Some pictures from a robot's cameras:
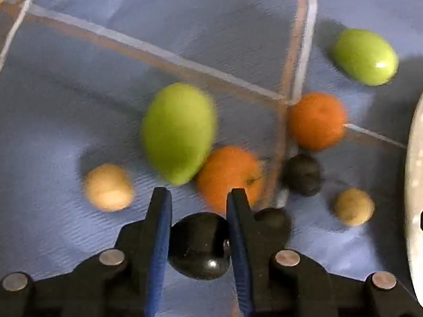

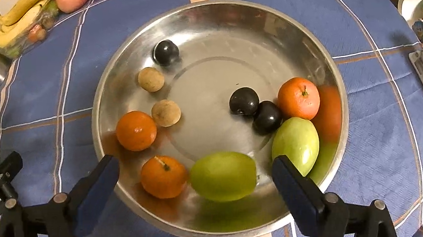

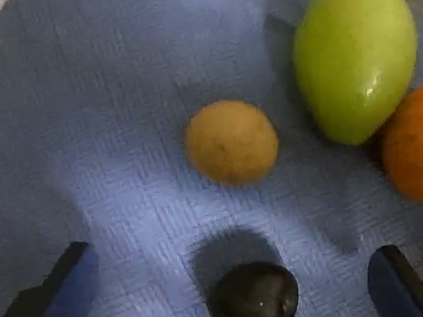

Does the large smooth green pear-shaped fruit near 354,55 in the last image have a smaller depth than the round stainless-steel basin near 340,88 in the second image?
yes

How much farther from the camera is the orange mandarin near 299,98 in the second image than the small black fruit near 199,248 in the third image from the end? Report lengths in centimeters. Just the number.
4

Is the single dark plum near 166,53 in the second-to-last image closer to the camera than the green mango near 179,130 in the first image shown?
no

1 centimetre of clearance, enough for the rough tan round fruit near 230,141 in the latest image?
no

